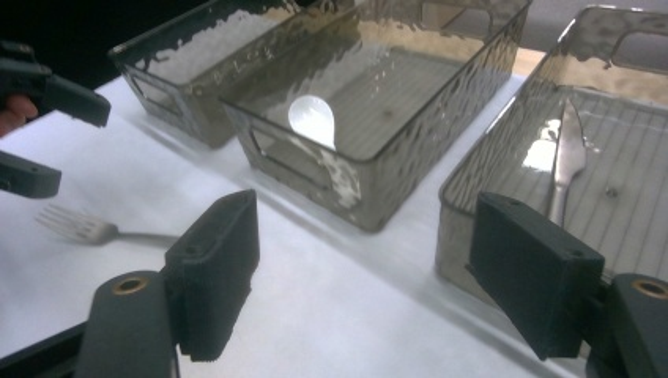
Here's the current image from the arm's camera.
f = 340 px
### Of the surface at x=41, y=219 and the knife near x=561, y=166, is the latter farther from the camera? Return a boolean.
False

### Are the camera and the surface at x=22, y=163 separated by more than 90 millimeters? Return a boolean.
True

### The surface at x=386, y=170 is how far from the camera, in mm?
221

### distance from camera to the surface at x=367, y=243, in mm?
252

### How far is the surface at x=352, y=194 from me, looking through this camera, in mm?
231

